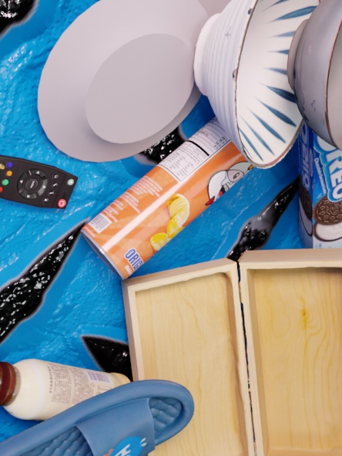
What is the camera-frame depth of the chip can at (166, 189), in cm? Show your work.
Edge pixels: (101, 255), (234, 144)
Actual size across the view ≈ 16.6 cm
Size in the image = √((234 − 101)² + (255 − 144)²) = 173 px
Focal length ≈ 710 px
Distance = focal length × actual size / size in the image = 710 × 16.6 / 173 = 68.1 cm
